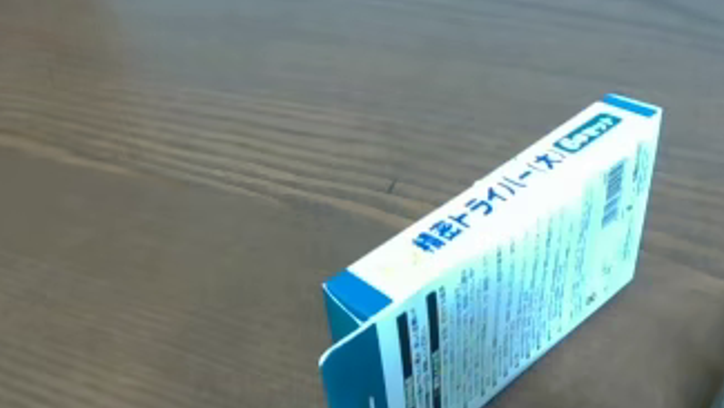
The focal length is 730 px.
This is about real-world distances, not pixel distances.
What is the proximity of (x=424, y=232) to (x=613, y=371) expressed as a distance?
104mm

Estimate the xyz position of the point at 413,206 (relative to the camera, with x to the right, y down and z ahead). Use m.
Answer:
(0.023, 0.002, 0.335)

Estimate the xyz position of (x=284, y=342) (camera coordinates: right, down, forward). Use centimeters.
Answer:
(-3.1, 5.4, 27.9)

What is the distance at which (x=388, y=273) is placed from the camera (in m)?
0.20

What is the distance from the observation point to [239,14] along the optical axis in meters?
0.49

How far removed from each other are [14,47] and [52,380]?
288 mm

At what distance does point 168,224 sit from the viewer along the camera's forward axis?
33.5 cm

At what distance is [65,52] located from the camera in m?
0.47

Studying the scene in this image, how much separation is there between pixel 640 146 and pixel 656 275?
7.5 centimetres

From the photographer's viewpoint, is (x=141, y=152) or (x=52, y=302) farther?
(x=141, y=152)

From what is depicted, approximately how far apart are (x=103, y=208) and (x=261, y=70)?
13.7 centimetres

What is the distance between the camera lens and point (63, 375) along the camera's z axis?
0.27 meters

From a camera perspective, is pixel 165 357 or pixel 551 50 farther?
pixel 551 50

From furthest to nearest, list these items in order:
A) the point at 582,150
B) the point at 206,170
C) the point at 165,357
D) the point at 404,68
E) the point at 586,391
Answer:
the point at 404,68, the point at 206,170, the point at 165,357, the point at 586,391, the point at 582,150

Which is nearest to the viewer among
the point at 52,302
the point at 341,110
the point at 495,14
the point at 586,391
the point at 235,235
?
the point at 586,391

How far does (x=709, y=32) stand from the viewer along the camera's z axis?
0.44 metres

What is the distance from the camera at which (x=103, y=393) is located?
0.866 ft

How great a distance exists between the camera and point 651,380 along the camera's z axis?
0.26 metres

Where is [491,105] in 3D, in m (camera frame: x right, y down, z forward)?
(0.068, -0.051, 0.393)

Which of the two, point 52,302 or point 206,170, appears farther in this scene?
point 206,170

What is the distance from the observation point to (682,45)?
42.9 centimetres

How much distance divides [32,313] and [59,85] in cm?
18.6

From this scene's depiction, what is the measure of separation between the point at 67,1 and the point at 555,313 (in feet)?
1.40
